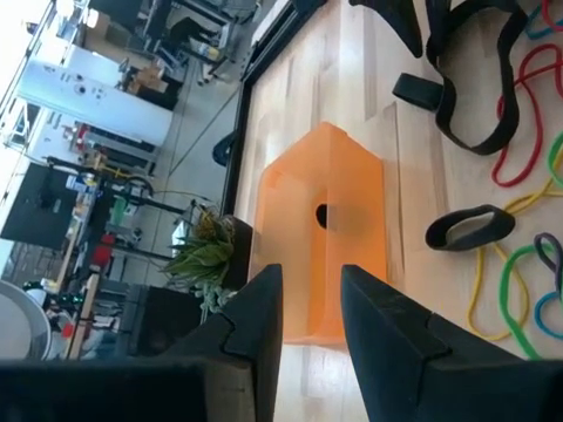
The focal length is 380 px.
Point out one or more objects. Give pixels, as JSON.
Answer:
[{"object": "black oval band", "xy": [470, 227]}, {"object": "bin", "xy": [321, 176]}]

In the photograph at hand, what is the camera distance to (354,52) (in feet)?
1.492

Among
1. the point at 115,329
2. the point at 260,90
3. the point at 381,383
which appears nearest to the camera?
the point at 381,383

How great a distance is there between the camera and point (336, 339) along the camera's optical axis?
0.272m

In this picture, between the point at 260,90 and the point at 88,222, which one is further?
the point at 88,222

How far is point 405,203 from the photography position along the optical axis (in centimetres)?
31.5

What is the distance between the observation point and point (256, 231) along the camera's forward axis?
396 millimetres

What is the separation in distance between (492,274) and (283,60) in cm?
53.0

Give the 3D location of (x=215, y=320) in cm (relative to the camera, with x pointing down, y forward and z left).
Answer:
(2.1, 7.1, 1.2)

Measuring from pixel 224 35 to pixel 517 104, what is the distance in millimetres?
4266

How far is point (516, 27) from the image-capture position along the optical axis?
0.268m

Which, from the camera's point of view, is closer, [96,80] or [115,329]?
[115,329]

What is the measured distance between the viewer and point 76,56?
4060 millimetres

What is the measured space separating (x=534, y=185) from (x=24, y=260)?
3764 mm

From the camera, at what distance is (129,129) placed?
14.174 ft

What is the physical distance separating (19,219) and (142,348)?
1455mm

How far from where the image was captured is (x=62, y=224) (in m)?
3.038

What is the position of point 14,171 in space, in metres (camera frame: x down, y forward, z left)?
(-0.403, 3.833, 2.736)
